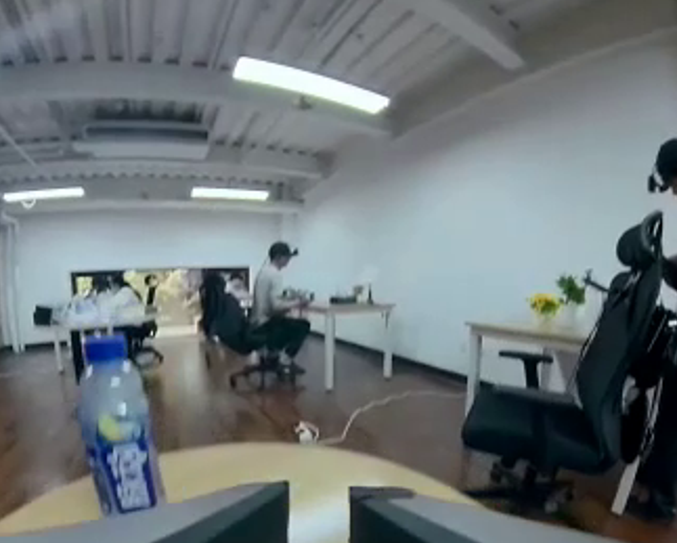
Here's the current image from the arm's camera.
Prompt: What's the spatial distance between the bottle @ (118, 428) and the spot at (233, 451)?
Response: 0.26 m

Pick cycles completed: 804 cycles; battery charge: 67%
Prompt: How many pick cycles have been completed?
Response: 804 cycles have been completed.

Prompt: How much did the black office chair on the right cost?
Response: I can't tell the chair's price from the photo.

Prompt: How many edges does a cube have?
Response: Twelve edges.

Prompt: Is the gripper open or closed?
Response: It is open.

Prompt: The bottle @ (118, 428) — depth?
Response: 0.24 m

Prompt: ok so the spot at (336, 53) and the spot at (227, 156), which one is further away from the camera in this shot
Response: the spot at (227, 156)

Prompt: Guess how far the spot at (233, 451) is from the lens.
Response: 0.44 m

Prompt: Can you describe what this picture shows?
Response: It shows a gripper over a round, light-colored surface with a blue-capped plastic bottle on it, in a white-walled room where people are at desks with black office chairs.

